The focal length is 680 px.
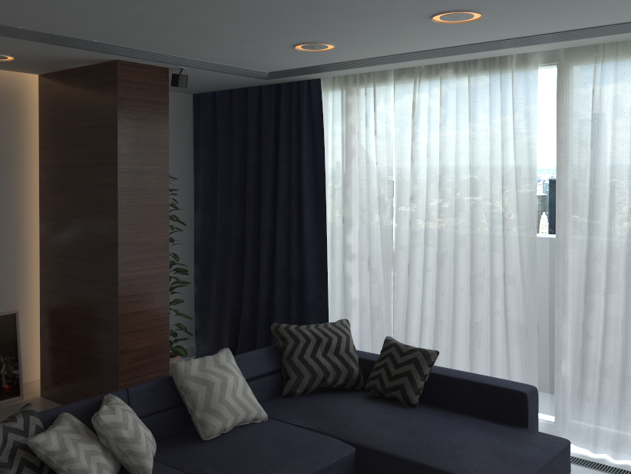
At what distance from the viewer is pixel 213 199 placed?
6416 millimetres

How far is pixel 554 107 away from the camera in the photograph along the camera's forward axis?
455 centimetres

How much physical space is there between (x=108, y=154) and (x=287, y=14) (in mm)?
1950

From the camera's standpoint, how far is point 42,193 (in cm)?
523

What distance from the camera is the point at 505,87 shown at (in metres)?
4.60

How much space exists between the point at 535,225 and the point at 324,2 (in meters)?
2.28

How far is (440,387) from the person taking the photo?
172 inches

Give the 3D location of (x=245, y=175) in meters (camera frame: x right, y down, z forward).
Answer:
(-0.64, -0.56, 6.15)

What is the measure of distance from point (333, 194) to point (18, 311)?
2678 mm

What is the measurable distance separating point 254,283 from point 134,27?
119 inches

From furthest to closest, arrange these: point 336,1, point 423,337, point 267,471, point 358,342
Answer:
point 358,342
point 423,337
point 267,471
point 336,1

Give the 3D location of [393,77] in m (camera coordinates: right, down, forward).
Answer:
(0.60, -1.23, 5.19)

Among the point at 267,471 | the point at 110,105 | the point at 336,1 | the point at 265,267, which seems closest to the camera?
the point at 336,1

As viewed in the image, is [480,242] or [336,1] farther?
[480,242]

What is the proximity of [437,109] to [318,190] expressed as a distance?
1.20m

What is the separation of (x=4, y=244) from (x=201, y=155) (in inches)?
78.1

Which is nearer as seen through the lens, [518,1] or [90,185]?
[518,1]

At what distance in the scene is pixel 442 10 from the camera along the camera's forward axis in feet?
10.8

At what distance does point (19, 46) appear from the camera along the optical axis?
407cm

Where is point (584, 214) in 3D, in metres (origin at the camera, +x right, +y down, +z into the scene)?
(1.70, -0.15, 4.38)

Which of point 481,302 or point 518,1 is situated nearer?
point 518,1

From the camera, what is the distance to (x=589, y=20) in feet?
11.6

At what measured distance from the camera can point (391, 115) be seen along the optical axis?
17.1 ft
